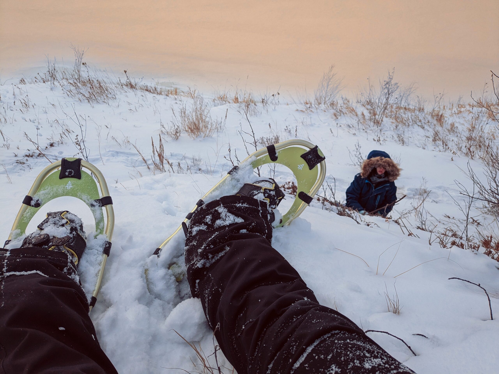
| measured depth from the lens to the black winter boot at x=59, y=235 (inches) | 22.1 |
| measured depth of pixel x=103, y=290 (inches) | 21.4 |
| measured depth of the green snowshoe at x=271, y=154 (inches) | 29.8 |
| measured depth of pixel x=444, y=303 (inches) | 20.0 |
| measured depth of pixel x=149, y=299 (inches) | 21.5 |
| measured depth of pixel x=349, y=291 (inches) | 20.9 |
